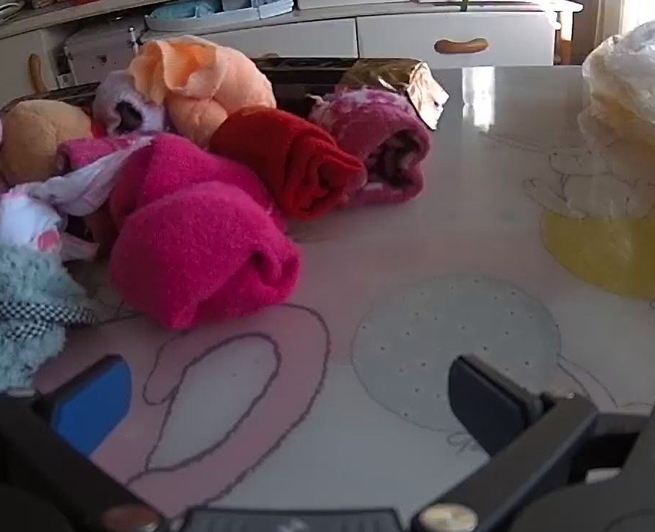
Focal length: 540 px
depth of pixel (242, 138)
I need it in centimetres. ~30.7 centimetres
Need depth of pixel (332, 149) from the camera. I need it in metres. ~0.277 metres
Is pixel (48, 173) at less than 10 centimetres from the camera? no
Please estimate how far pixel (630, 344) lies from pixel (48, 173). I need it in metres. ~0.340 metres
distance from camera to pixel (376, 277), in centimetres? ~28.2 centimetres
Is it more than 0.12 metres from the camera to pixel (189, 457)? yes
